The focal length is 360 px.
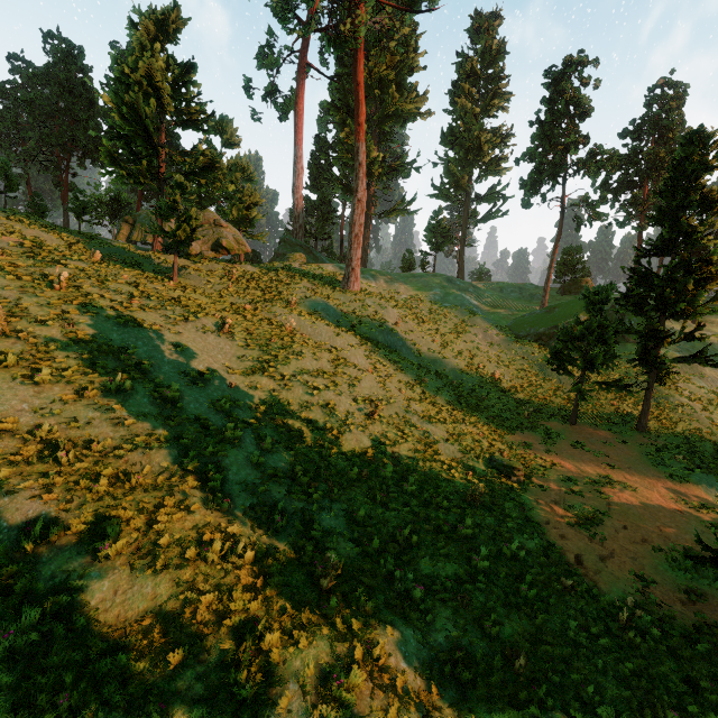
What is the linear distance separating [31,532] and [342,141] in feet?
182

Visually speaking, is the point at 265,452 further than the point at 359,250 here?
No

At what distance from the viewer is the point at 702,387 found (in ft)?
88.8

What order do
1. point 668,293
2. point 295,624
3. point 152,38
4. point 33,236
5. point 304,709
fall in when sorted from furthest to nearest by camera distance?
point 152,38 > point 33,236 > point 668,293 > point 295,624 > point 304,709

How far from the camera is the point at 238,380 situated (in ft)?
49.1

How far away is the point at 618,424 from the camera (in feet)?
73.8

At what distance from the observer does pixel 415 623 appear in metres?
7.39

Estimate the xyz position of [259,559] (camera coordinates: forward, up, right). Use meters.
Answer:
(7.59, -4.23, -2.10)

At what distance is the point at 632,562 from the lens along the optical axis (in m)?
12.2

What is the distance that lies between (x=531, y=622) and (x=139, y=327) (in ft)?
50.4

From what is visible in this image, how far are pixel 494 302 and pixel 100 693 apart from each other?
43.7 metres

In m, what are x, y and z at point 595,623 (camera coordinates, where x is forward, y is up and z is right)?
(9.05, -6.66, 5.96)

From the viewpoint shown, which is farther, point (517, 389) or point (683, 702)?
point (517, 389)

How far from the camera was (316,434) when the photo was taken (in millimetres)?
14250

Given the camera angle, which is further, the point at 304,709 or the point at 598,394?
the point at 598,394

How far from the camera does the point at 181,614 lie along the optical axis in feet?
19.8

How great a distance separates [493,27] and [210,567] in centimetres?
7232

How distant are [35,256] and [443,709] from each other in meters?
21.1

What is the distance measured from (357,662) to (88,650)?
4082 mm

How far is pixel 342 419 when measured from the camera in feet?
50.3

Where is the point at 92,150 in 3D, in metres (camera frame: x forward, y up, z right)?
(46.50, 26.96, -34.51)

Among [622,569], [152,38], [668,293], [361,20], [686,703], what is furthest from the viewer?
[361,20]

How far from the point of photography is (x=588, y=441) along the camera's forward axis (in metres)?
20.7
